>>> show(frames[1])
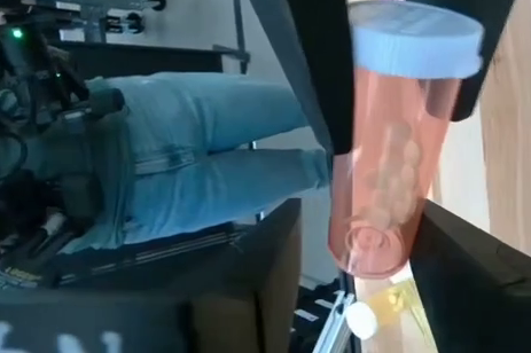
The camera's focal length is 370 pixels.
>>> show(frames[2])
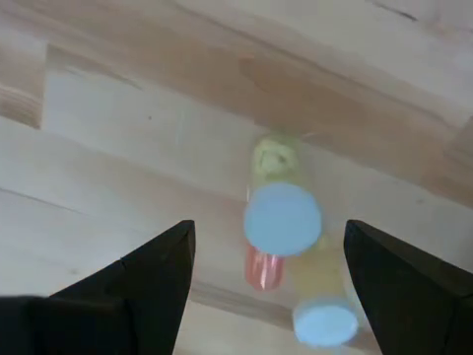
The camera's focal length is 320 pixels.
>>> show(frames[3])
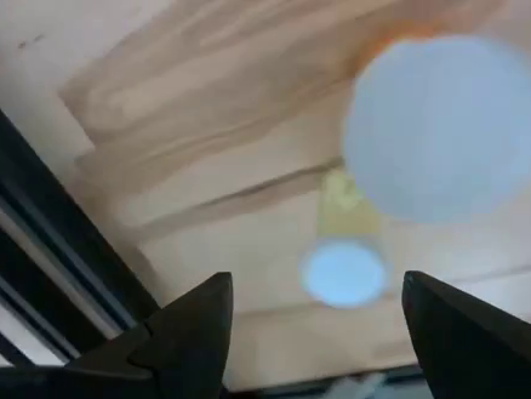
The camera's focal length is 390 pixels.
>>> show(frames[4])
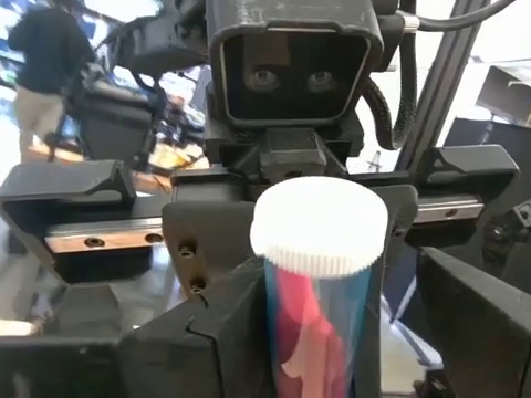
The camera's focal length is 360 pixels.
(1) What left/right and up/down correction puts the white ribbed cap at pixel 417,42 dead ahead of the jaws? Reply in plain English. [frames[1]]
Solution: Slide 0.6cm to the right and 5.1cm up.
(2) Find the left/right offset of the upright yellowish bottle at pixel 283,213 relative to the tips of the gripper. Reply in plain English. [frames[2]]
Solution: 0.4cm to the right, roughly.
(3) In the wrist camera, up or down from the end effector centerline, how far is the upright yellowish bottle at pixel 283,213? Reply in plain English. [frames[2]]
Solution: Jog 0.7cm up.
